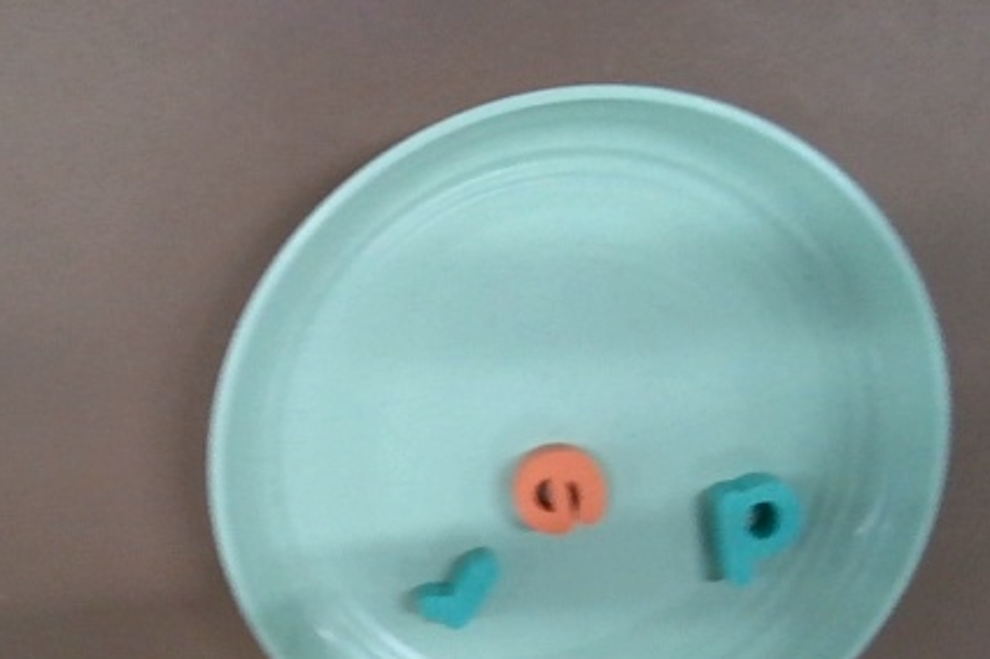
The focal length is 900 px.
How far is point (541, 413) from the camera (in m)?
0.26
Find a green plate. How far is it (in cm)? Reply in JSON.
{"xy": [613, 247], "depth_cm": 24.4}
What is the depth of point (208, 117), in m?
0.23
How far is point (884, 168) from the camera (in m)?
0.25
